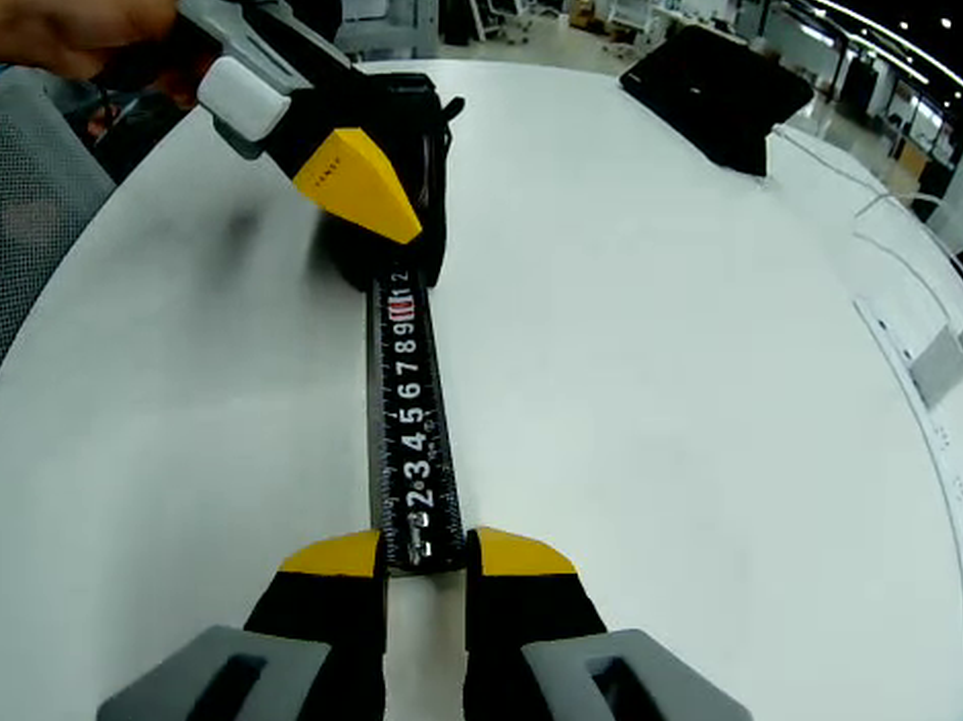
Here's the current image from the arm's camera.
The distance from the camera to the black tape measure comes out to 114 millimeters.
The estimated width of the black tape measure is 23 millimeters.
